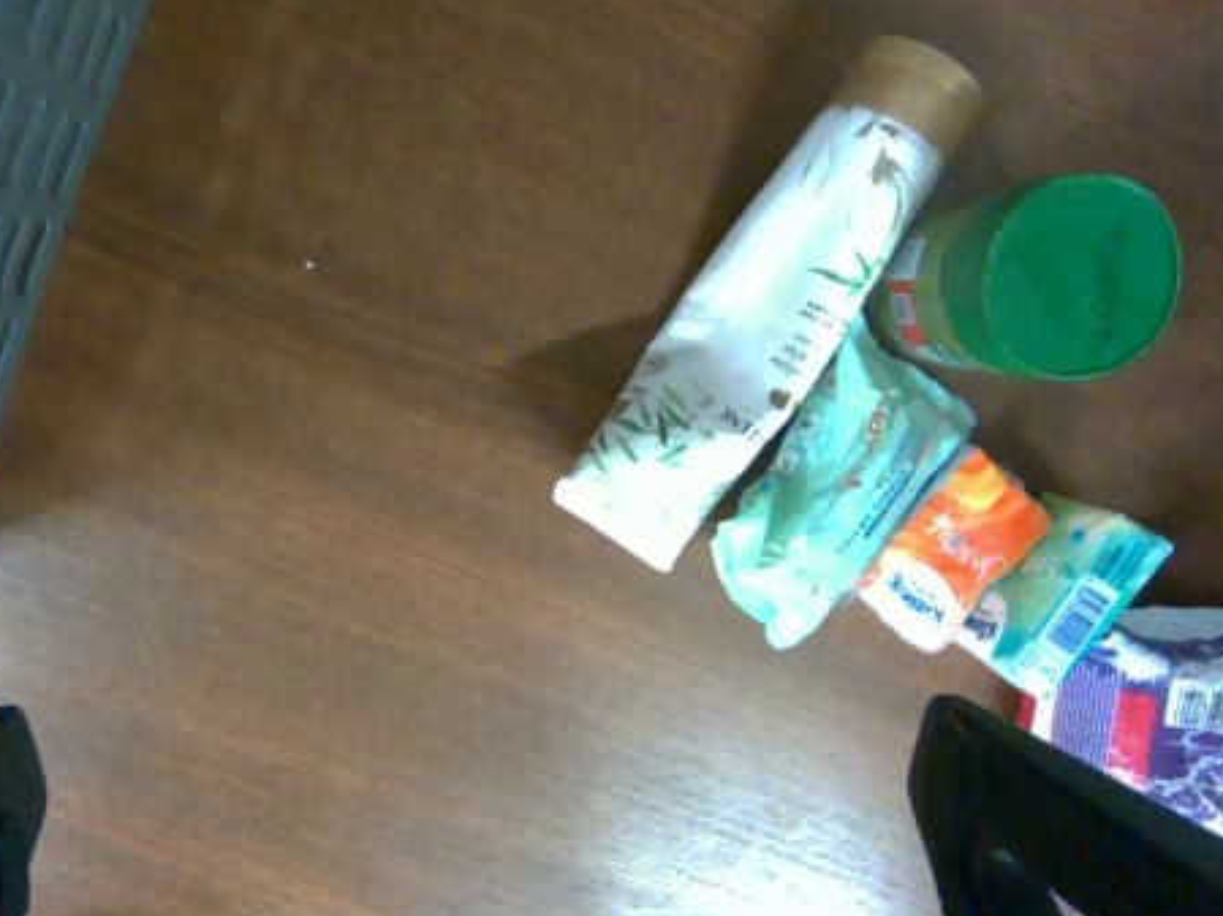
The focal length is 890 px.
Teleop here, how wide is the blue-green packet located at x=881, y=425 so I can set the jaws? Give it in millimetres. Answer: 54 millimetres
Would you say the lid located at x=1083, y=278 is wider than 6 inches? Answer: nope
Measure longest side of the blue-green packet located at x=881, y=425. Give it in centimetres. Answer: 11.9 centimetres
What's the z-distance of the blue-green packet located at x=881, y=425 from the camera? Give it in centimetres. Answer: 33.0 centimetres
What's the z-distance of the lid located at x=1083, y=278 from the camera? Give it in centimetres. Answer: 28.0 centimetres
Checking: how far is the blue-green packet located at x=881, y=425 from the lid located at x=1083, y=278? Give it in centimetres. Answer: 8.0 centimetres
